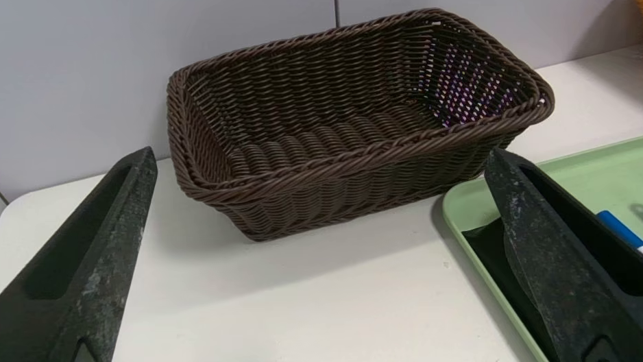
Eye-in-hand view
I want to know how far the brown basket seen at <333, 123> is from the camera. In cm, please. 49.3
